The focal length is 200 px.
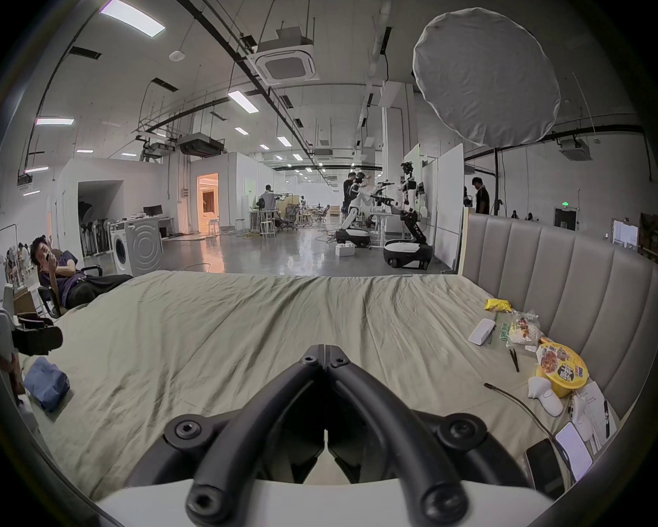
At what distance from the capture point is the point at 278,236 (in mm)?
5517

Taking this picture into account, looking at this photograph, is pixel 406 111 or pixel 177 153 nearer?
pixel 406 111

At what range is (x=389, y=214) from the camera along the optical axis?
3.693 meters

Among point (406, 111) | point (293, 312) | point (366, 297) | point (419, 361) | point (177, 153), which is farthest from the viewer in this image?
point (177, 153)

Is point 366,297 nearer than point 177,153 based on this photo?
Yes

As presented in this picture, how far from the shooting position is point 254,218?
6427 millimetres

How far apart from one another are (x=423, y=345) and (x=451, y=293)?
423mm

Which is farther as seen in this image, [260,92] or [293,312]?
[260,92]

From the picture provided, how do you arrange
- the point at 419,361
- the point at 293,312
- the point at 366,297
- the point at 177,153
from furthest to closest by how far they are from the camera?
1. the point at 177,153
2. the point at 366,297
3. the point at 293,312
4. the point at 419,361

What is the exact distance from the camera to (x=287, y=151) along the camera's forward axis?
6.920m

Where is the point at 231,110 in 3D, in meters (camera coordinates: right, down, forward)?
(-3.319, -5.207, 4.946)

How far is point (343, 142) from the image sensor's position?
685.7 centimetres

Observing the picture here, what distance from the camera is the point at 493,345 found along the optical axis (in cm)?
41.6

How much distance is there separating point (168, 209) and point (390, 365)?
8.170m

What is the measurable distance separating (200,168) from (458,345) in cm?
845.8

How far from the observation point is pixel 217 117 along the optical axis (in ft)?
16.388

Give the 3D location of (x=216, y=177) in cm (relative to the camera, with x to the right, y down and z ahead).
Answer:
(-416.5, -320.5, 621.5)

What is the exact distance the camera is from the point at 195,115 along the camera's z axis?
4.620m

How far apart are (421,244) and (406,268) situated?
42.2cm

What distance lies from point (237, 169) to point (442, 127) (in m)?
7.647

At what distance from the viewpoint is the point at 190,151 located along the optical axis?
5080 millimetres

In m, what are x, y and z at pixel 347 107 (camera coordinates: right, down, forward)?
(0.660, -5.406, 5.526)

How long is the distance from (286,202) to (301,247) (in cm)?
291.2
